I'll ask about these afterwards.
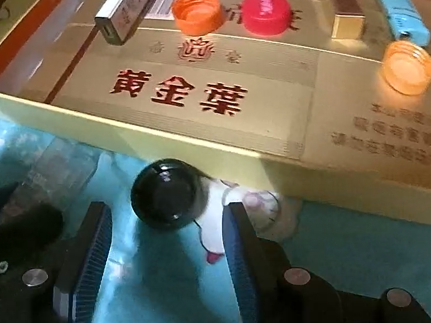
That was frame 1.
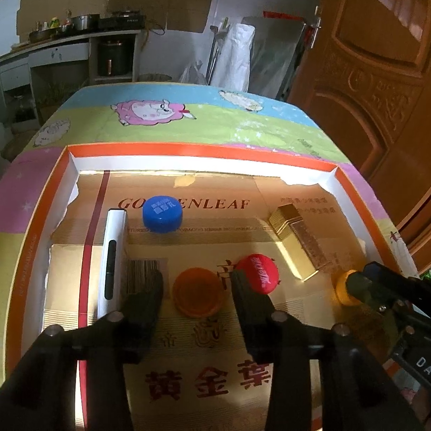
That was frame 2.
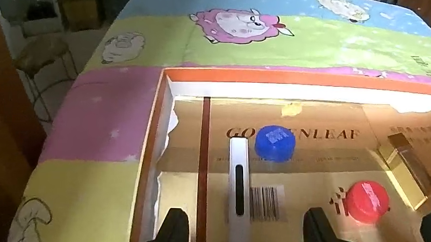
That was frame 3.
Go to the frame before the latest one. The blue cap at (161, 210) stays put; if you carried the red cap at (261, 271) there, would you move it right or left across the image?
Left.
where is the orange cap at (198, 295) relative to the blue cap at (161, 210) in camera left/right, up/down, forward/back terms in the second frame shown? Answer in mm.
Right 26 mm, down 51 mm, back 28 mm.
